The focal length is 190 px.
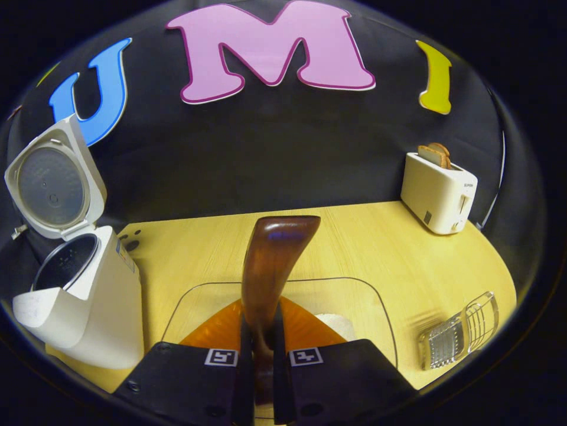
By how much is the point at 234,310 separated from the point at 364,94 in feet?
1.39

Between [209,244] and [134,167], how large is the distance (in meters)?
0.29

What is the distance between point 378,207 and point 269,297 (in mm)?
478

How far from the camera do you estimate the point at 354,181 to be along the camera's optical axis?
447mm

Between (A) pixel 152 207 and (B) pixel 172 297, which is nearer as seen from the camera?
(B) pixel 172 297

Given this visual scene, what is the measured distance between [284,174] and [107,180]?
0.46 meters

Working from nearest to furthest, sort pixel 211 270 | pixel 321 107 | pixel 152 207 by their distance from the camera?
pixel 321 107
pixel 211 270
pixel 152 207

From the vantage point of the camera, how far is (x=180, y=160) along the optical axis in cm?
34.7

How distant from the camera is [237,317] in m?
0.10

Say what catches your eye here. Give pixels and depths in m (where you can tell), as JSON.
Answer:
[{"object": "bench", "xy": [349, 248], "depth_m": 0.363}, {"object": "clear container", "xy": [367, 296]}, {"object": "wooden spoon", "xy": [271, 266], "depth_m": 0.082}]

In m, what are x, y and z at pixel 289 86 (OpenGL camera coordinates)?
(0.021, 0.249, -0.260)

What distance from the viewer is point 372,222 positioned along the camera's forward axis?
42.7 cm

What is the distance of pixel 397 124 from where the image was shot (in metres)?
0.33

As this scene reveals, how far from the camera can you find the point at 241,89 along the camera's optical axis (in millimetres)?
254

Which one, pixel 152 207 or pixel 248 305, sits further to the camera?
pixel 152 207

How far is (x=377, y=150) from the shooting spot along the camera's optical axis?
38.5cm

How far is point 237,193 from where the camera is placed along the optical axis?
1.466 feet

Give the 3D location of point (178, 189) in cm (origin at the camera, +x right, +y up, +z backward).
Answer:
(-25.8, 6.8, -41.2)
